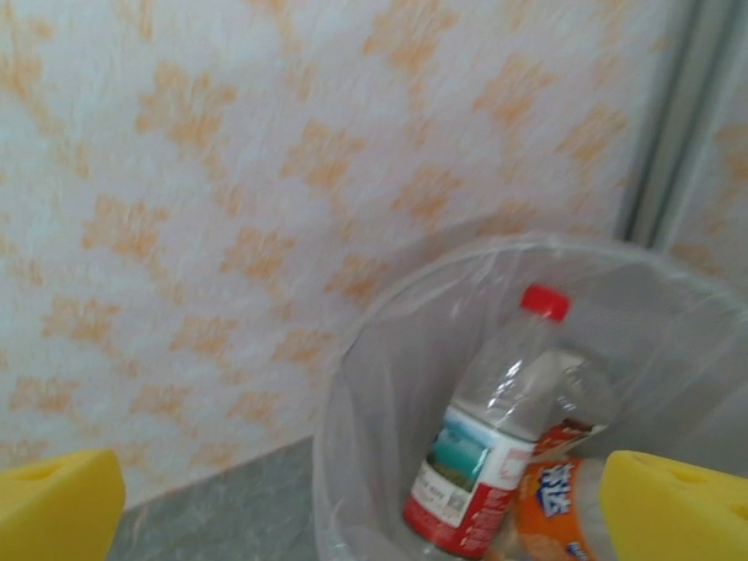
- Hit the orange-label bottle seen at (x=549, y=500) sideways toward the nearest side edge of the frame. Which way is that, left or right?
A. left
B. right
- B
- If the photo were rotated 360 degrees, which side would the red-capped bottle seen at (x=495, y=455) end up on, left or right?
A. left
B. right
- B
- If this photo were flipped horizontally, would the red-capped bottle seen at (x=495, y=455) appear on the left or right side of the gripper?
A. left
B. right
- A
